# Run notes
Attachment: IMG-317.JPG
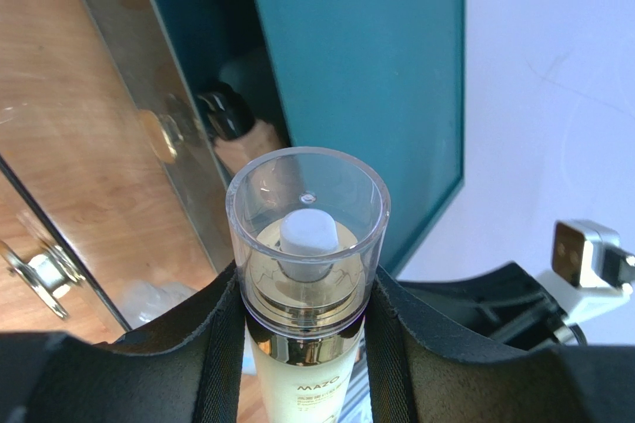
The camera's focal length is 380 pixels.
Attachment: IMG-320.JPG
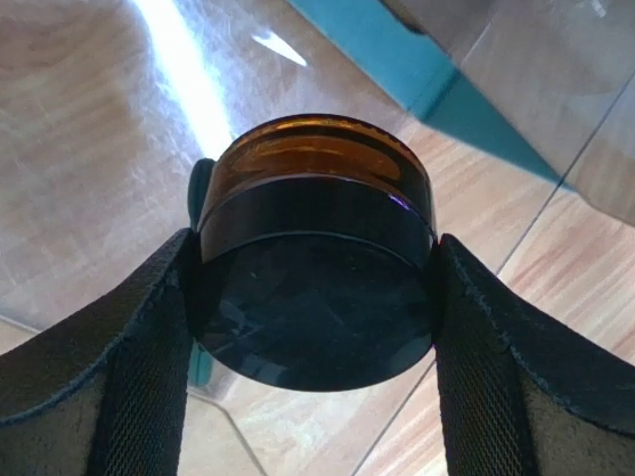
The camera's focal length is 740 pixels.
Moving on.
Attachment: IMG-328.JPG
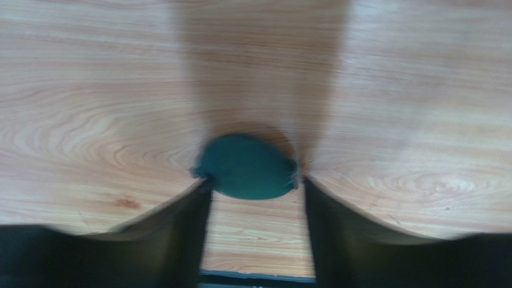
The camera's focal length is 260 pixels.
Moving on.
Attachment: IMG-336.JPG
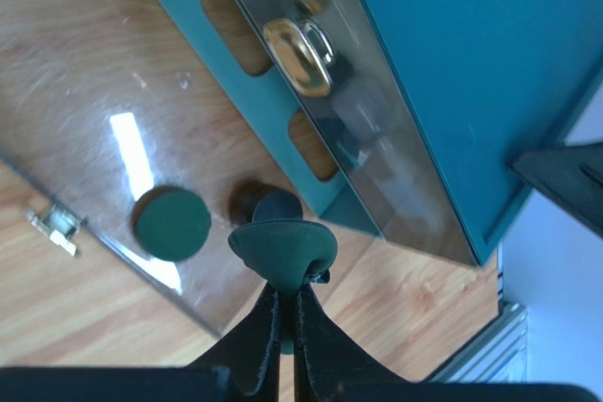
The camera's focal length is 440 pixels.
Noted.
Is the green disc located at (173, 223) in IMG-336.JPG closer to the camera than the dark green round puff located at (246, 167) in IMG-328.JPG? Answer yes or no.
no
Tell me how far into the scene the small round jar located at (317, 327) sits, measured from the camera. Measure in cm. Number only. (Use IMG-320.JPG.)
13.2
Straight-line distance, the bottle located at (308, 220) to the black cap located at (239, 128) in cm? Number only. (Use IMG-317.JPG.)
14.3
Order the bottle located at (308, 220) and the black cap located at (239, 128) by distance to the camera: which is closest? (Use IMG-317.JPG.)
bottle
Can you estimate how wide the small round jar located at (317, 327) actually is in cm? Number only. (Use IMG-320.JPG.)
4.1
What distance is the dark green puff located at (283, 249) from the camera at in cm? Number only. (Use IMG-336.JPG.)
13.2
